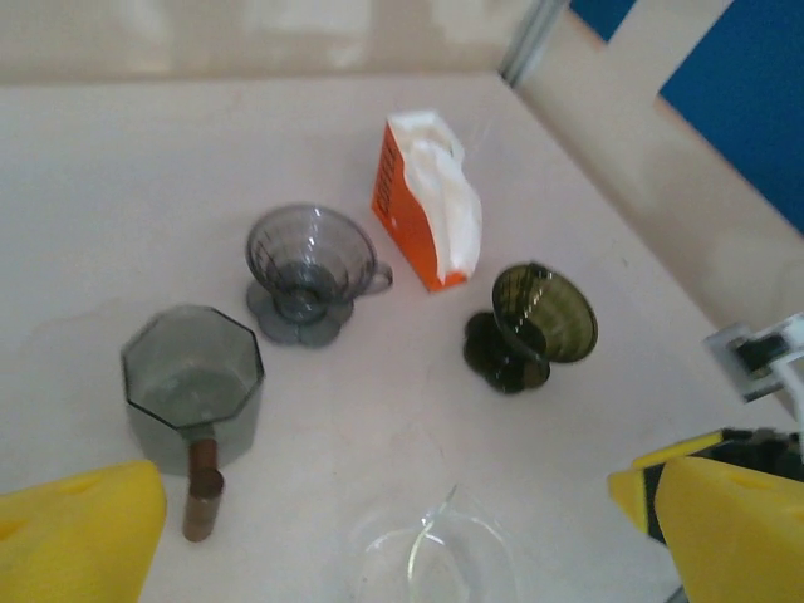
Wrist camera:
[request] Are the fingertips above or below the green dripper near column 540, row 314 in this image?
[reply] Below.
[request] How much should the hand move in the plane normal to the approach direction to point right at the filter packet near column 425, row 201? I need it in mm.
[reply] right: 17, down: 44
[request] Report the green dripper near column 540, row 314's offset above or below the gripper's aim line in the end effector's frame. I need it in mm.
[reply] down: 152
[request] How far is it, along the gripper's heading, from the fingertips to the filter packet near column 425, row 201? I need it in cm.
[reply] 38.5
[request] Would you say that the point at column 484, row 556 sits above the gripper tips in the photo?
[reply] No.
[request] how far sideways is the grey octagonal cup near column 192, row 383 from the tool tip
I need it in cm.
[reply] left: 17.0
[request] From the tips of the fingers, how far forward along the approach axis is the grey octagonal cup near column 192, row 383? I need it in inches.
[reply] 10.0
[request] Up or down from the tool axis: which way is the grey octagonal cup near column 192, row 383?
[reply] down
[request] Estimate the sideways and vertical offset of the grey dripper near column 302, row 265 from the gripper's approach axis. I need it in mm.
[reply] left: 92, down: 88
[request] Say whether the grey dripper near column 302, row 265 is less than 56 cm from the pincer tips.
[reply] Yes.
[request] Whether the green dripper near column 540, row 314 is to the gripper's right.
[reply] Yes.
